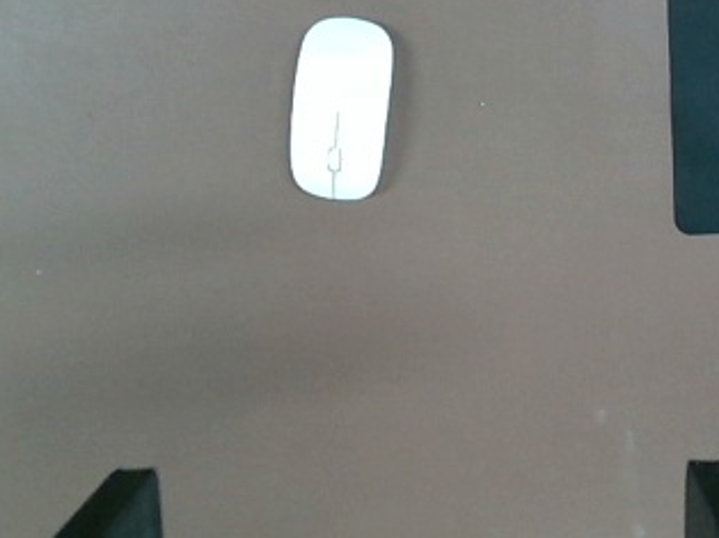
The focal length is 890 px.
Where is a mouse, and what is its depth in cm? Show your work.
Pixel: (342, 108)
Opposite edges: (330, 200), (350, 18)
Apparent span = sqrt((350 - 330)**2 + (200 - 18)**2) = 183 px
Actual span ~ 11.5 cm
Depth = focal length * actual span / apparent span = 890 * 11.5 / 183 = 55.9 cm
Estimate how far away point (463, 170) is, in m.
0.563
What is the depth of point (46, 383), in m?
0.586
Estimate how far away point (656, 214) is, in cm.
56.5
